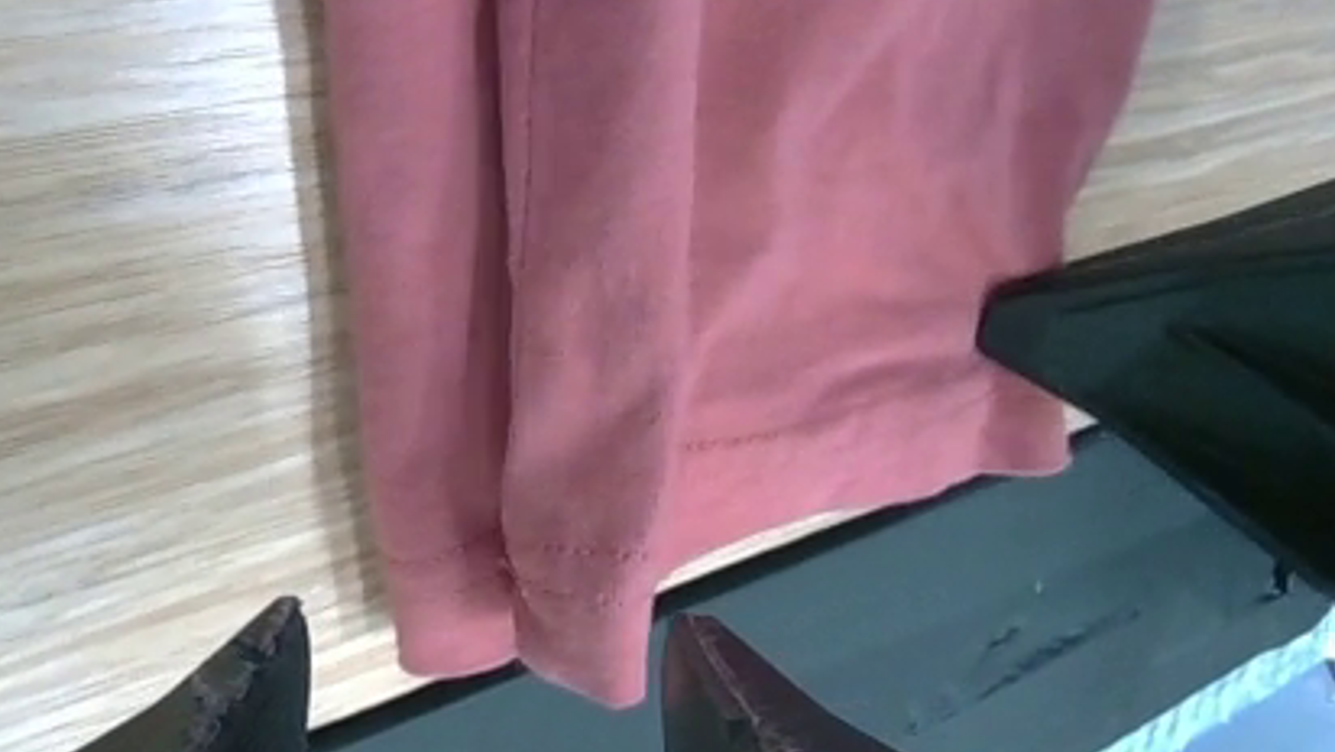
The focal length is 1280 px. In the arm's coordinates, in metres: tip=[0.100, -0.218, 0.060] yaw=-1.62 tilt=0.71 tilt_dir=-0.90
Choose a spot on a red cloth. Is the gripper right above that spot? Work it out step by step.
Red cloth: at (737, 8)
Where the gripper would land: (306, 485)
Offset right in the image ≈ 0.073 m
Offset up in the image ≈ 0.065 m
Image right, in the arm's axes = (cos(yaw), sin(yaw)) = (cos(-1.62), sin(-1.62)) = (-0.049, -0.999)
Image up, in the arm's axes = (-sin(yaw), cos(yaw)) = (0.999, -0.049)
Move = offset right * image right + offset up * image up = 0.073 * (-0.049, -0.999) + 0.065 * (0.999, -0.049) = (0.061, -0.076) m
New position = tip + move = (0.100, -0.218) + (0.061, -0.076) = (0.161, -0.294) m
Length of the move = sqrt(0.061^2 + (-0.076)^2) = 0.097 m
Lined up (within 0.02 m)? 0.097 >= 0.02, so no
